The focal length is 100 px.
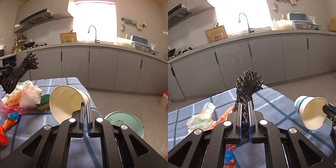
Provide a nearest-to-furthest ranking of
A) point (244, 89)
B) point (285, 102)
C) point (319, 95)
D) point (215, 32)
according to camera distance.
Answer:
1. point (244, 89)
2. point (285, 102)
3. point (319, 95)
4. point (215, 32)

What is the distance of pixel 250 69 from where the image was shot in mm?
1227

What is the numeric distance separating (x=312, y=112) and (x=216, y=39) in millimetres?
1617

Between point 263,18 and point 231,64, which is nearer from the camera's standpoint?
point 231,64

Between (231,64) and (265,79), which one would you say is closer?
(231,64)

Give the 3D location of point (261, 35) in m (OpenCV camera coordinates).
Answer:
(0.119, -0.572, 1.036)

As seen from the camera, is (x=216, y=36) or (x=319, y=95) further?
(x=216, y=36)

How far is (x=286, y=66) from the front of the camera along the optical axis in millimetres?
1243

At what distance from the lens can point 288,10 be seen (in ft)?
4.291

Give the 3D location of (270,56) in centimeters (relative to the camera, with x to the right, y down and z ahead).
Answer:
(23.8, -34.2, 116.5)

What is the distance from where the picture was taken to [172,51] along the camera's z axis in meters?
1.225

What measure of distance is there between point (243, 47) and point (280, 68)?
56.3 cm

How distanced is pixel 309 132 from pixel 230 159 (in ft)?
0.751

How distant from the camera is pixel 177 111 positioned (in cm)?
38.8

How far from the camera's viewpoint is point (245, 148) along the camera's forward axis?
0.221 meters

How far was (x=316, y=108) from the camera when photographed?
0.165 metres

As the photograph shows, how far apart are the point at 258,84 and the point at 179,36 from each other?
211.9cm

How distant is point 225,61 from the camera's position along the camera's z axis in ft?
3.773

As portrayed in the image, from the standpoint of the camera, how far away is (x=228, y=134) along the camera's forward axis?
0.222ft

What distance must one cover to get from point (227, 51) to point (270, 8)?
3.852 feet

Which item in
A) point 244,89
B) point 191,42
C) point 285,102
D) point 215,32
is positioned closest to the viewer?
point 244,89

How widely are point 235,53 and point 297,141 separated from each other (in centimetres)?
116.4

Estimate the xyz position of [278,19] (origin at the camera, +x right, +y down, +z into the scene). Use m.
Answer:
(0.512, -1.152, 1.402)
